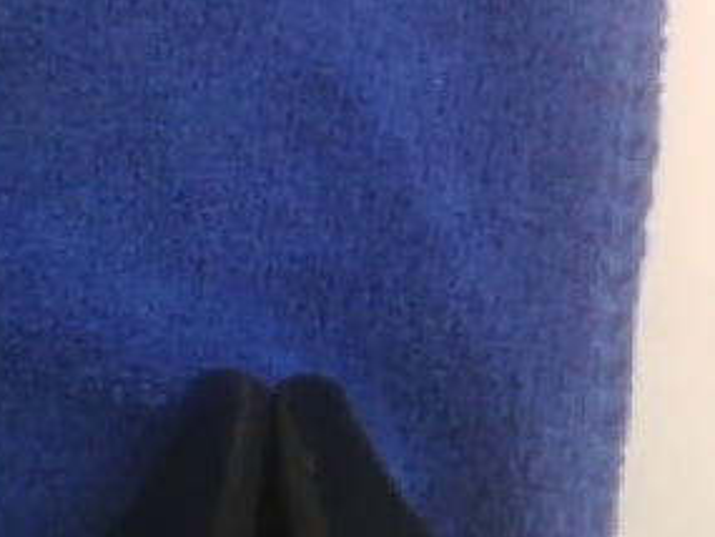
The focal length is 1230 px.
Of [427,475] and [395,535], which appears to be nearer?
[395,535]

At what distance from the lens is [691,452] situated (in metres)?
0.13

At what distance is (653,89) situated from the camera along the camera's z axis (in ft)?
0.41

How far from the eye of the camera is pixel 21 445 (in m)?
0.12

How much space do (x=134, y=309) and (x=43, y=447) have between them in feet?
0.05

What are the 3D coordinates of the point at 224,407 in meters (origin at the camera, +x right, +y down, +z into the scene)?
(-0.011, 0.012, 0.107)

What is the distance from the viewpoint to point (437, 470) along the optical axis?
0.12 m

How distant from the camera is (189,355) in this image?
12.1cm

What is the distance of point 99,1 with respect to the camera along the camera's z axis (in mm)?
119

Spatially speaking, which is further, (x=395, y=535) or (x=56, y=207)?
(x=56, y=207)

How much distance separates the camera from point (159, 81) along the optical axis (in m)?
0.12

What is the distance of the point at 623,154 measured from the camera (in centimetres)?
12.6

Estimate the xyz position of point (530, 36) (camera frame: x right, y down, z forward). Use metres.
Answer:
(0.017, -0.023, 0.124)

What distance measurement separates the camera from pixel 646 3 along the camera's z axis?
0.13 m

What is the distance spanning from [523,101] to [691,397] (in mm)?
34

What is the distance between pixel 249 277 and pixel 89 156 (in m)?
0.02

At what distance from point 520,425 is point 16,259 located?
0.05m

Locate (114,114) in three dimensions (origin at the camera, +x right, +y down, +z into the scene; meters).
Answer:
(-0.024, -0.015, 0.120)

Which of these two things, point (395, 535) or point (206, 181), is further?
point (206, 181)
